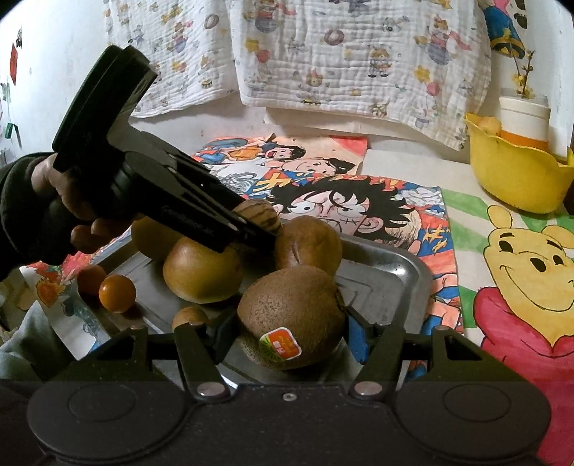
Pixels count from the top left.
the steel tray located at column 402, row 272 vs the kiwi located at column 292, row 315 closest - the kiwi
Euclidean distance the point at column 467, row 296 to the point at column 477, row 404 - 16.1 cm
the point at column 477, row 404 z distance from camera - 4.2 cm
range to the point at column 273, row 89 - 42.5 cm
